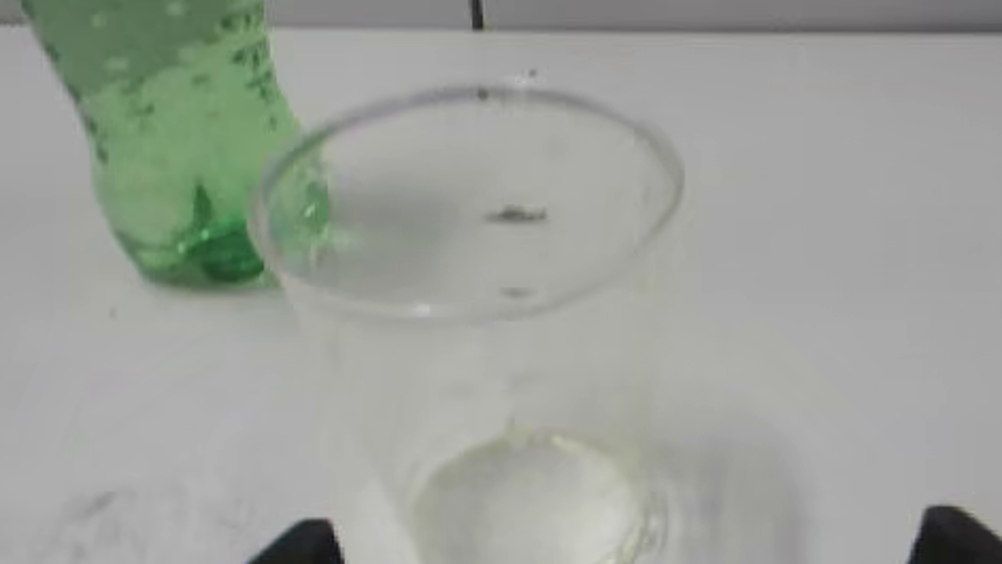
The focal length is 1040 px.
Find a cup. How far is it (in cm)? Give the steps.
Location: (460, 237)
Opposite edges: (412, 96), (645, 546)
Apparent size = √((645 - 412)² + (546 - 96)²) = 507 px
Actual size ≈ 10.8 cm
Distance = focal length × actual size / apparent size = 1040 × 10.8 / 507 = 22.2 cm
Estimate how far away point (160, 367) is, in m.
0.281
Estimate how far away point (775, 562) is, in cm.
23.0
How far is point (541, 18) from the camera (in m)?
0.429
